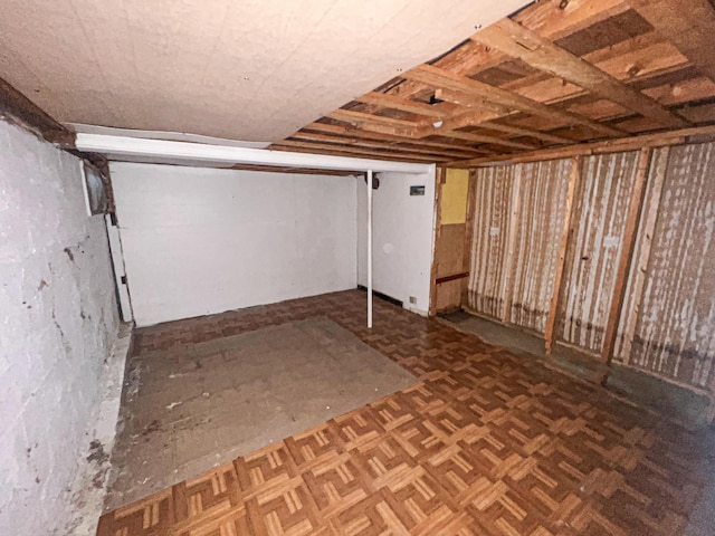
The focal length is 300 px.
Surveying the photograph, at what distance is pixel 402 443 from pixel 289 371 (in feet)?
4.47

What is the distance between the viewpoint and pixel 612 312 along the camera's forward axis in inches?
114

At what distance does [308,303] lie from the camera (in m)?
5.06

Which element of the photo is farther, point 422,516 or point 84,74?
point 422,516

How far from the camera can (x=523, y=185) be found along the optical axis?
370cm

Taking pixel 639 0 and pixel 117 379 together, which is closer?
pixel 639 0

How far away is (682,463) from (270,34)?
320 cm

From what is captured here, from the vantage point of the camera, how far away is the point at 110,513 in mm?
1604

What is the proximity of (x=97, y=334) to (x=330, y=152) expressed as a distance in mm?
2761

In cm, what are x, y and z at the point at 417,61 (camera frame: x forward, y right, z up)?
(106, 21, 74)

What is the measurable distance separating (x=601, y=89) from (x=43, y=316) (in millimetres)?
3079

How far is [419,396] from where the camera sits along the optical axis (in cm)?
257

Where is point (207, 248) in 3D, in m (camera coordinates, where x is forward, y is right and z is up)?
(4.40, -2.23, 0.29)

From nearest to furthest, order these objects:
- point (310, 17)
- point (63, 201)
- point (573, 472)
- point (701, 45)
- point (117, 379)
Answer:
point (310, 17) < point (701, 45) < point (573, 472) < point (63, 201) < point (117, 379)

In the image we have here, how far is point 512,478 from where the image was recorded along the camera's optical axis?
1809mm

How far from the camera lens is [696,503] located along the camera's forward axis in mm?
1652

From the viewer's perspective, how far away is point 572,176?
297cm

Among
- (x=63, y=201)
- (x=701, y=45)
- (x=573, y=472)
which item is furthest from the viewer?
(x=63, y=201)

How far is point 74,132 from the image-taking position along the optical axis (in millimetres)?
1990

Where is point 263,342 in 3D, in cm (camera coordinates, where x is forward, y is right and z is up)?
(361, -115, -91)

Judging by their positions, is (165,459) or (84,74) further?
(165,459)

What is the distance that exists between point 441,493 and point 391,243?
3634 mm

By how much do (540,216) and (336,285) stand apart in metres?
3.50
